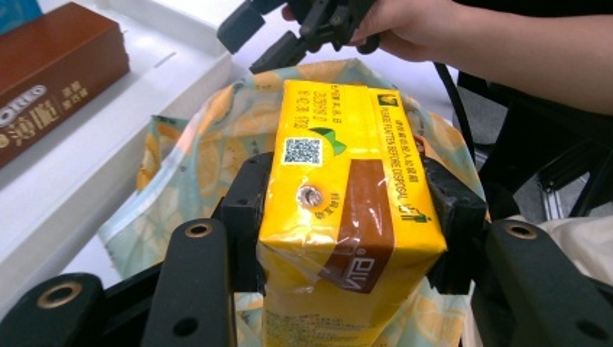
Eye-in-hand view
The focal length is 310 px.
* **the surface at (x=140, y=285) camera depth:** 69 millimeters
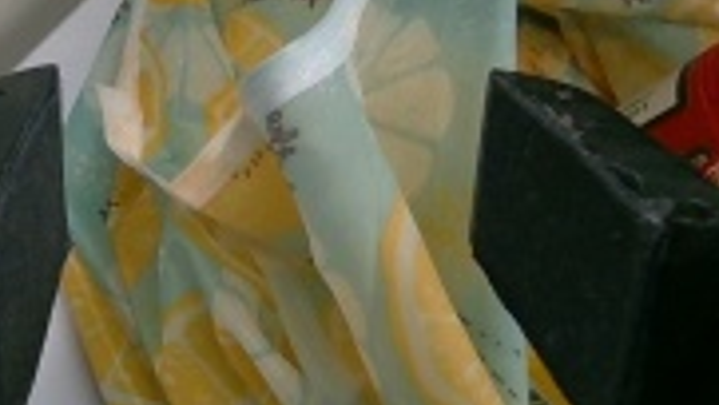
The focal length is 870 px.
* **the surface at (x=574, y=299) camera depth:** 87 millimeters
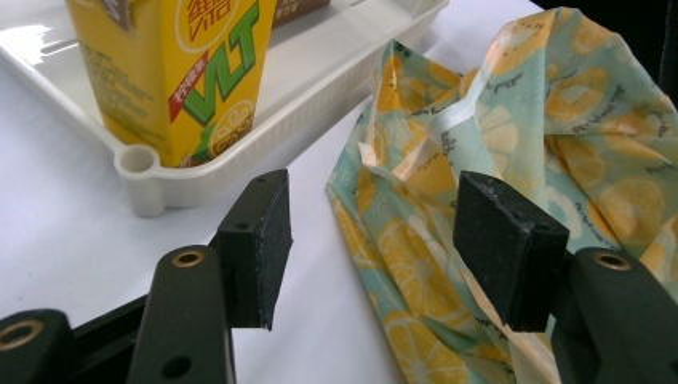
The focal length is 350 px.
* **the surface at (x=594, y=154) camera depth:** 271 millimeters
